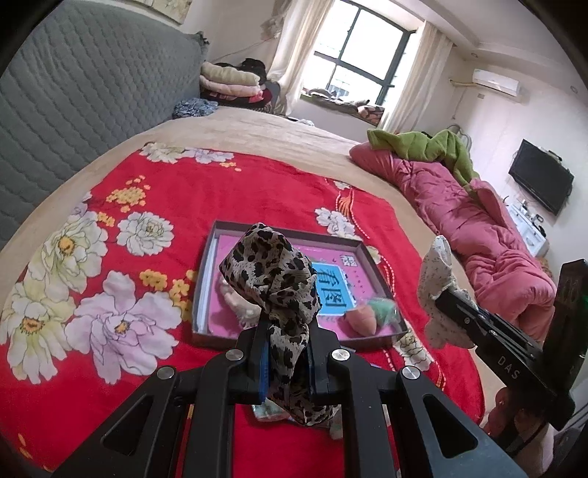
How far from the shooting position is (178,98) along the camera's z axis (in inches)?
38.88

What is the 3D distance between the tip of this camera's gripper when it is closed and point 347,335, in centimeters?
21.3

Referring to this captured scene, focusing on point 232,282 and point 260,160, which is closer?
point 232,282

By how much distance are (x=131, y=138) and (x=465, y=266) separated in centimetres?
130.7

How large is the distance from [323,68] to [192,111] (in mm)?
2676

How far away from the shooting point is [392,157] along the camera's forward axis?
0.974 metres

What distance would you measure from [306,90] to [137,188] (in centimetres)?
288.6

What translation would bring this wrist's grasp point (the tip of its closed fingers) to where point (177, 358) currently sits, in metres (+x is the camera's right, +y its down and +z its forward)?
(-0.123, 0.081, 0.077)

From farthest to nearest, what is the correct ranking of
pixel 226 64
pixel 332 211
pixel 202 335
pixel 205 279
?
pixel 226 64
pixel 332 211
pixel 205 279
pixel 202 335

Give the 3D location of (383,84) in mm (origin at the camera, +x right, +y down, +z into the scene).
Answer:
(1508, -2704, 2675)

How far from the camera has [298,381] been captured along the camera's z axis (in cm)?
8.8

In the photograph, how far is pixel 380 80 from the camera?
8.654ft

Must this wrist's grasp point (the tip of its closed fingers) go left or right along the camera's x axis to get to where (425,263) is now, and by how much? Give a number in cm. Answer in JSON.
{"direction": "right", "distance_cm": 10.9}

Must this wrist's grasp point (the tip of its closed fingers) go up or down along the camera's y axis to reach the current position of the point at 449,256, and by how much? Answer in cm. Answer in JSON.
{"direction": "up", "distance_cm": 3.2}

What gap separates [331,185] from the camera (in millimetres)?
684

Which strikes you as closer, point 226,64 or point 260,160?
point 260,160

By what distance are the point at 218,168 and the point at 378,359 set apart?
0.564 meters

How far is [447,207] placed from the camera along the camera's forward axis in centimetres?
77.9

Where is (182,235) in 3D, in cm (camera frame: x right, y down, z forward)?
(-18.4, -2.9, 35.8)

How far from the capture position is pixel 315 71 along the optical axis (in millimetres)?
2567

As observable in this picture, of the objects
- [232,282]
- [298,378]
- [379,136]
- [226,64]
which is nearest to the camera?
[298,378]

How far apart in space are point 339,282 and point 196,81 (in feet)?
5.516

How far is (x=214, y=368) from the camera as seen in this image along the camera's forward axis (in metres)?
0.068

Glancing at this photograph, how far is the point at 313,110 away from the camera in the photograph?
2436mm

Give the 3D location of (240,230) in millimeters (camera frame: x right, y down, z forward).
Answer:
(-91, -39, 405)

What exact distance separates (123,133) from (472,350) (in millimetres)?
1233

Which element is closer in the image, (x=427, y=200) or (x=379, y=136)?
(x=427, y=200)
